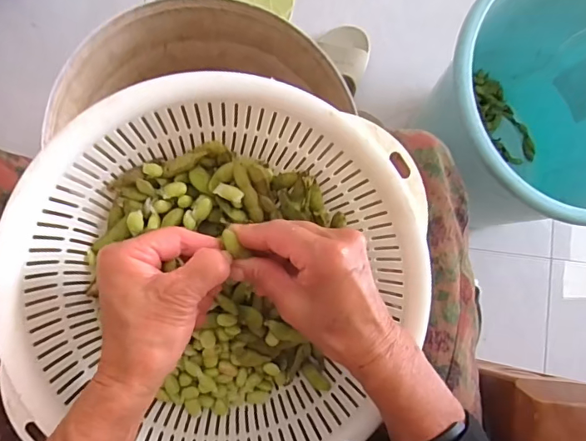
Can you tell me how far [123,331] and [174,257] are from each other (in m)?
0.054

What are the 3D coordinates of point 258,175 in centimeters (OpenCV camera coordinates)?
(-2.5, -3.1, 34.3)

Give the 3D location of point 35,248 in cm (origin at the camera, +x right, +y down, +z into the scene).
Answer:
(-16.4, 1.9, 29.6)

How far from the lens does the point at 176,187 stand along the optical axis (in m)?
0.347

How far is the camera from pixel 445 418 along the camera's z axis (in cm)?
26.8

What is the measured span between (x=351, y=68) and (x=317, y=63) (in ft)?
1.144

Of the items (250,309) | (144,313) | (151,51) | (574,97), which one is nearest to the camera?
(144,313)

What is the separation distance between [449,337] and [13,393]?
302mm

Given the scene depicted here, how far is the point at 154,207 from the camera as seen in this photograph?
347 millimetres

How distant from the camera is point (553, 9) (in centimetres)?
68.8

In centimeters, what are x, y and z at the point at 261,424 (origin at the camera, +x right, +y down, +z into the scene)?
(-2.5, 16.1, 34.7)

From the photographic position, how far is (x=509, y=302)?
842 mm

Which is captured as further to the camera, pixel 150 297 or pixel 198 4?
pixel 198 4

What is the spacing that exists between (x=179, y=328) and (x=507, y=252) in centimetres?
75.2

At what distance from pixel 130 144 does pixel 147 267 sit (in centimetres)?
10.3

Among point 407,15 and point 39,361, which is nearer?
point 39,361

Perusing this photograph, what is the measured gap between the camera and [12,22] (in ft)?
2.691

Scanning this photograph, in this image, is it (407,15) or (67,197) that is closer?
(67,197)

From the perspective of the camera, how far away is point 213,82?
0.298 meters

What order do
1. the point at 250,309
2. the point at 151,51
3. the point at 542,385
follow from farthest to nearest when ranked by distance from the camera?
the point at 151,51 → the point at 542,385 → the point at 250,309

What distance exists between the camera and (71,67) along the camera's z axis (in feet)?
1.482

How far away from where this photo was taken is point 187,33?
1.704 ft

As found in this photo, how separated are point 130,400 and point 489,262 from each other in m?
0.769
